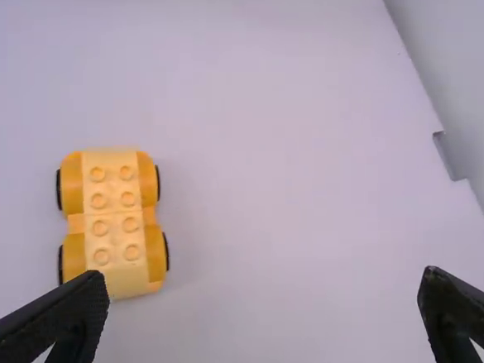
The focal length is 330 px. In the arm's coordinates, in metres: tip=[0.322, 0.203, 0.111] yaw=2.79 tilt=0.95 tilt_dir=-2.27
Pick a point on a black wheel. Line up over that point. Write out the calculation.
Black wheel: pixel (59, 198)
Going straight down, the gripper lands at: (169, 301)
Gap right in the image ≈ -0.075 m
Gap up in the image ≈ 0.058 m
Image right, in the arm's axes = (cos(yaw), sin(yaw)) = (cos(2.79), sin(2.79)) = (-0.939, 0.344)
Image up, in the arm's axes = (-sin(yaw), cos(yaw)) = (-0.344, -0.939)
Move = gap right × image right + gap up × image up = -0.075 × (-0.939, 0.344) + 0.058 × (-0.344, -0.939) = (0.050, -0.080) m
Target = tip + move = (0.322, 0.203) + (0.050, -0.080) = (0.372, 0.123) m
Distance to move = √(0.050² + (-0.080)²) = 0.094 m
Lined up to begin with (within 0.02 m)? 0.094 ≥ 0.02, so no
